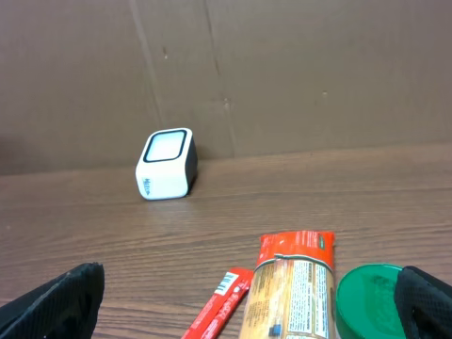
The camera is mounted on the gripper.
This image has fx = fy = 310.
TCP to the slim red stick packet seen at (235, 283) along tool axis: 7 in.
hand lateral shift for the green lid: Right: 3 in.
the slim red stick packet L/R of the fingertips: Left.
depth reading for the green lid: 7 in.
